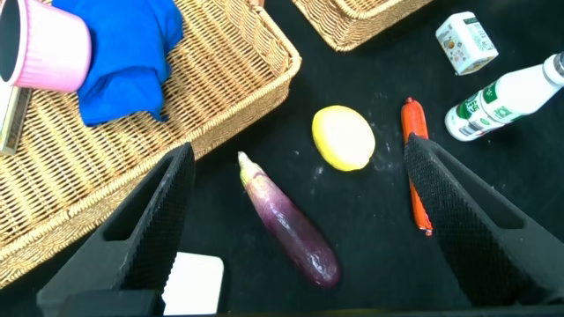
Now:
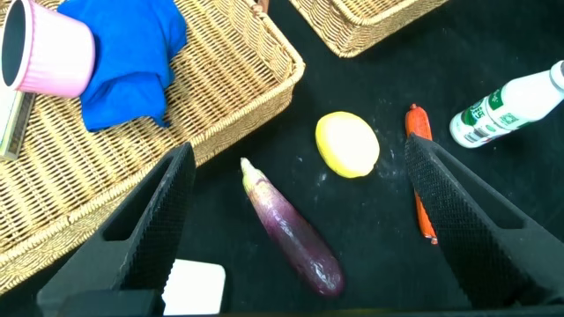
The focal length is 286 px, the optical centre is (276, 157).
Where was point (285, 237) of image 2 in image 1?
[283, 229]
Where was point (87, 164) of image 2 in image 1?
[85, 158]
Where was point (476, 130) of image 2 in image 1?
[470, 124]
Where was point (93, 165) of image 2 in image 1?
[92, 159]
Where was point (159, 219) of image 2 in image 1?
on the gripper
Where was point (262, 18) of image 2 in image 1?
[258, 11]
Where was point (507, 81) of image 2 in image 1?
[501, 75]
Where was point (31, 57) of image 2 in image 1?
[27, 53]
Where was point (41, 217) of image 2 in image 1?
[41, 212]
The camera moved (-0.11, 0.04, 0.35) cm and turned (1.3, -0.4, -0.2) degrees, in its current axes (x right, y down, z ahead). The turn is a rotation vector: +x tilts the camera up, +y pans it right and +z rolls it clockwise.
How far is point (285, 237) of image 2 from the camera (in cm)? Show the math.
Match in image 1: (283, 229)
Lens distortion: small
Corrected for the turn = (283, 229) rotated by (-1.3, 0.4, 0.2) degrees = (285, 236)
Disparity in y = 236 - 237 = -1 px, too small to triangulate
Depth by eye ≈ 28.6 cm
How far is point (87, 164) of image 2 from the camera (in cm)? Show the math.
Match in image 1: (85, 158)
Lens distortion: small
Corrected for the turn = (85, 158) rotated by (-1.3, 0.4, 0.2) degrees = (88, 164)
Disparity in x = 88 - 87 = 1 px, too small to triangulate
Depth by eye ≈ 30.4 cm
